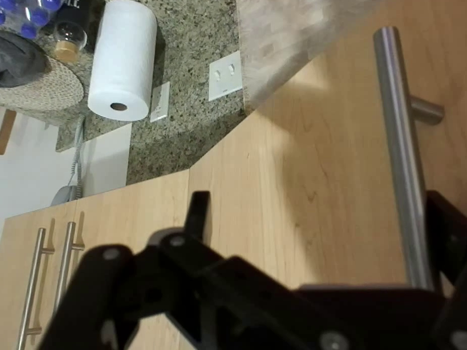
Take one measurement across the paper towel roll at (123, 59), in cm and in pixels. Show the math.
Real size ≈ 14.6 cm
Edges: (94, 56), (153, 63)
Apparent size = √((153 - 94)² + (63 - 56)²) = 59 px
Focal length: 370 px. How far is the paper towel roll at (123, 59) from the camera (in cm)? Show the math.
Distance = focal length × real size / apparent size = 370 × 14.6 / 59 = 91.6 cm
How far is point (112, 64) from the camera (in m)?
0.92
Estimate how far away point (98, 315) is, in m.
0.08
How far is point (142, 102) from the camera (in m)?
0.94
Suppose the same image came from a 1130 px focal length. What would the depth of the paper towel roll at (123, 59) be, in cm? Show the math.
Distance = focal length × real size / apparent size = 1130 × 14.6 / 59 = 279.6 cm
